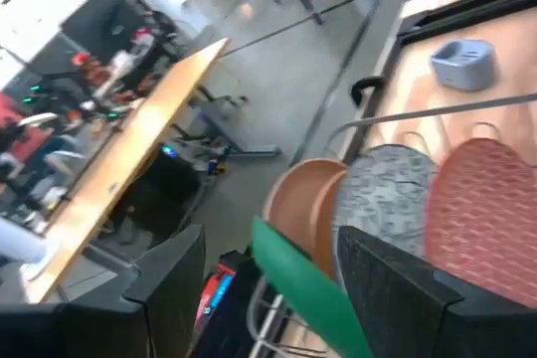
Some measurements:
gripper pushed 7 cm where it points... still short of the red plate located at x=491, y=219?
yes
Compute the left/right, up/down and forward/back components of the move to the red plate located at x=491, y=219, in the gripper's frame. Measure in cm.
21.2 to the right; 7.4 down; 16.2 forward
